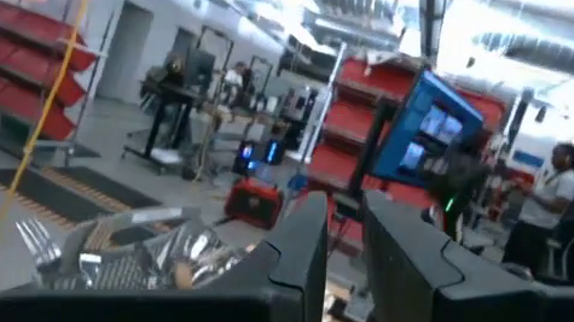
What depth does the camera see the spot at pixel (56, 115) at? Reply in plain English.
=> The estimated depth of the spot at pixel (56, 115) from the camera is 3.4 m.
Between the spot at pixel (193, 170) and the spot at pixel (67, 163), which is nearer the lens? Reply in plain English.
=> Of the two, the spot at pixel (67, 163) and the spot at pixel (193, 170), the one nearest the camera is the spot at pixel (67, 163).
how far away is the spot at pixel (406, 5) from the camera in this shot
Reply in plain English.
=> From the lens, the spot at pixel (406, 5) is about 4.3 m away.
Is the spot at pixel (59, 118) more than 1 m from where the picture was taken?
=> Yep
